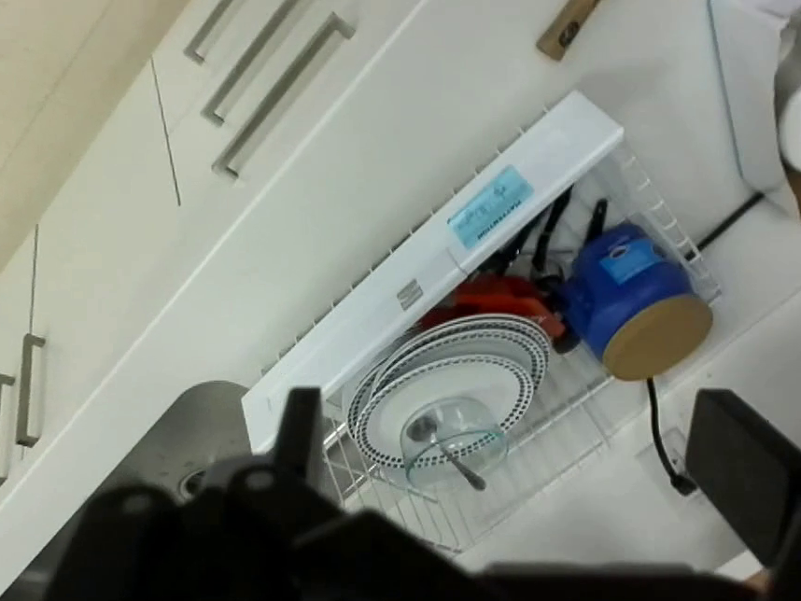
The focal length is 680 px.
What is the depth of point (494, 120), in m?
0.777
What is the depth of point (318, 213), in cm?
78.4
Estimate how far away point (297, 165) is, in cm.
73.7
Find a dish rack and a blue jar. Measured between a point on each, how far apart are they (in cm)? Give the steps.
Dish rack: pixel (548, 440), depth ≈ 110.7 cm
Blue jar: pixel (626, 284), depth ≈ 87.5 cm
Gap across the image ≈ 23.9 cm
Depth gap = 110.7 − 87.5 = 23.2 cm
Distance = √(gap across the image² + depth gap²) = √(23.9² + 23.2²) = 33.3 cm
